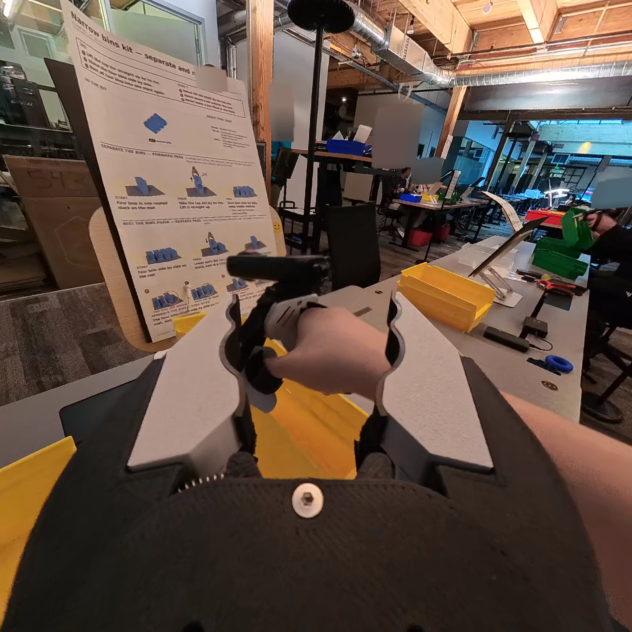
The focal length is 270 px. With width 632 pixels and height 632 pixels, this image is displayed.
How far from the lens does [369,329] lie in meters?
0.219

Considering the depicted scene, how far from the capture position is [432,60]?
4605 millimetres

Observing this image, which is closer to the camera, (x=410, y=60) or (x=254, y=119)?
(x=254, y=119)

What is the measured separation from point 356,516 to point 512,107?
7225mm

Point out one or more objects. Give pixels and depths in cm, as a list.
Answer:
- black chair (352, 246): 129.3 cm
- wooden post (260, 113): 264.5 cm
- timber ceiling (513, 31): 445.6 cm

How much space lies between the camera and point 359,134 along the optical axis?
2246 millimetres

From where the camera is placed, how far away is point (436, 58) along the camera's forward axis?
494.1 cm

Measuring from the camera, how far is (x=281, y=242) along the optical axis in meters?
0.600

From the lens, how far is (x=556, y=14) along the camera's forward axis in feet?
13.161

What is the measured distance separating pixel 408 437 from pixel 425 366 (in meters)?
0.027

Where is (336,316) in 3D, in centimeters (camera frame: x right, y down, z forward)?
(1.8, 0.0, 23.0)

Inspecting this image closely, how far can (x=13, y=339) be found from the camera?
1638 mm

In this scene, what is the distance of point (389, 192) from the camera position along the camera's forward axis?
14.469 ft

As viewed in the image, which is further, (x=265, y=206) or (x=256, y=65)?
(x=256, y=65)

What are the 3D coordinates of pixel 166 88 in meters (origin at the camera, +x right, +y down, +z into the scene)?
(-0.237, -0.360, 0.420)

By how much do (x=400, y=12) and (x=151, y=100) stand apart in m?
6.105

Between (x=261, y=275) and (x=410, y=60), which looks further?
(x=410, y=60)

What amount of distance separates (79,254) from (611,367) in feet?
14.159
